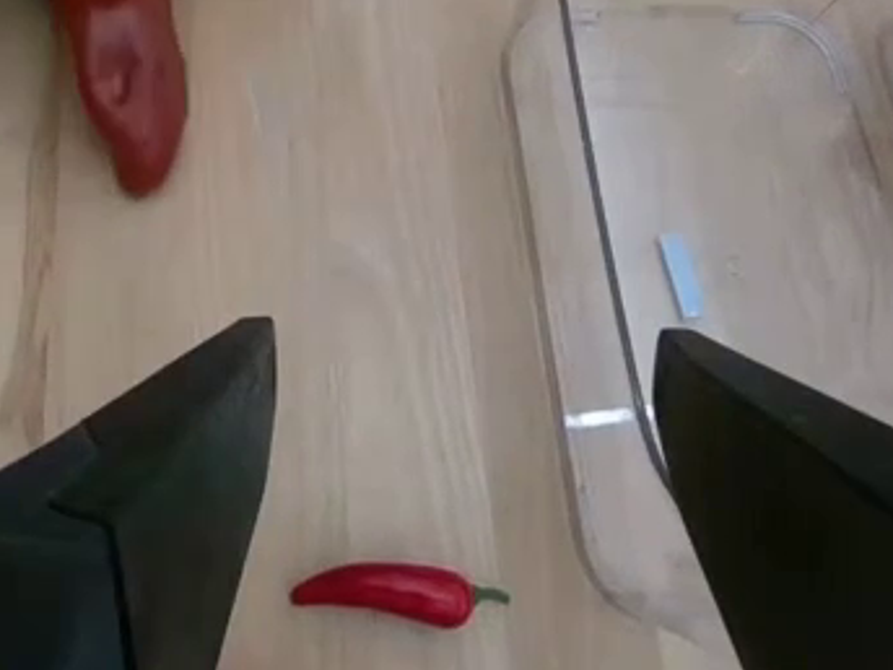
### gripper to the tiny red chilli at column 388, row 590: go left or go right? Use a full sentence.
Measured against the claw, the tiny red chilli at column 388, row 590 lies left.

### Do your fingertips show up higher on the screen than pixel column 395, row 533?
Yes.

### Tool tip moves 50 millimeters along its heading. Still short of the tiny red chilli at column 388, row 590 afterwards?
Yes.

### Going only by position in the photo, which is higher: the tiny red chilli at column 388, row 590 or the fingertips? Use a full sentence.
The fingertips are higher in the photo.

